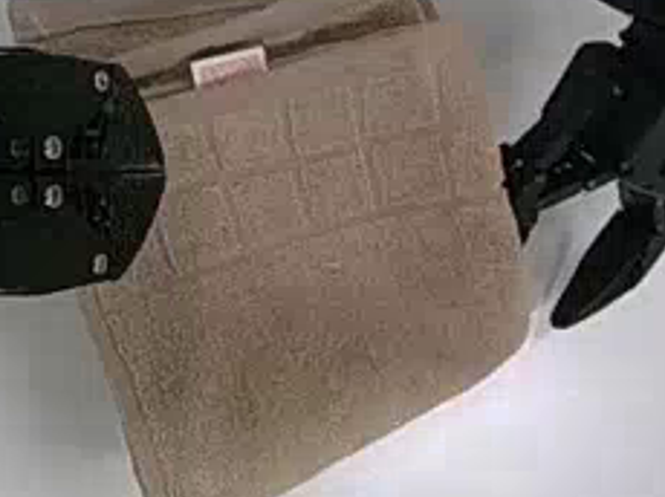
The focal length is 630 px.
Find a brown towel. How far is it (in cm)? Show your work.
Position in the image: (319, 304)
Opposite edges: (216, 29), (371, 440)
Size in the image = sqrt((371 - 216)**2 + (440 - 29)**2) = 439 px
Physical size ~ 18.4 cm
Distance = focal length * physical size / size in the image = 630 * 18.4 / 439 = 26.4 cm
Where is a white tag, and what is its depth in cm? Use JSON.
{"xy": [238, 62], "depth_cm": 23.6}
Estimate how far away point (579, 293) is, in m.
0.367
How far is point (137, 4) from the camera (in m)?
0.236
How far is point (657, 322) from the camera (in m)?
0.438
